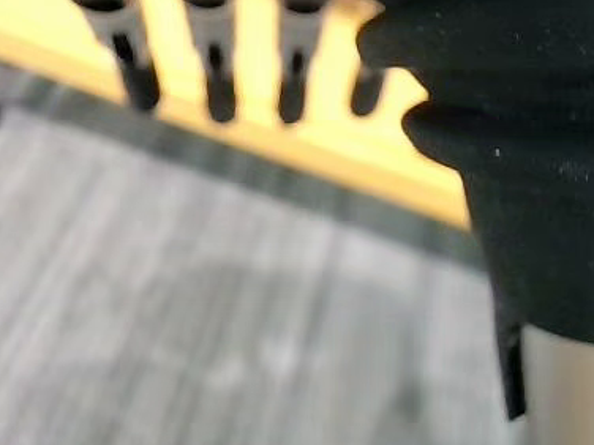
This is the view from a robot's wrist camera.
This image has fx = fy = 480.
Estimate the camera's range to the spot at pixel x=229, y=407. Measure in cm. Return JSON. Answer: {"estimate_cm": 45.7}
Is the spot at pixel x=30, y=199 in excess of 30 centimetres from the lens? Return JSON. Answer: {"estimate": true}
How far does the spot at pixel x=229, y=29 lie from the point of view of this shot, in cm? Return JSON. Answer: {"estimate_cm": 13.8}
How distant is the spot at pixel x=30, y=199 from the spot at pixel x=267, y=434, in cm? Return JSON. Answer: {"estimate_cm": 35.1}
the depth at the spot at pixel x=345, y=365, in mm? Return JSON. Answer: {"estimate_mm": 497}
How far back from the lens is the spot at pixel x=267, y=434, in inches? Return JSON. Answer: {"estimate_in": 17.9}
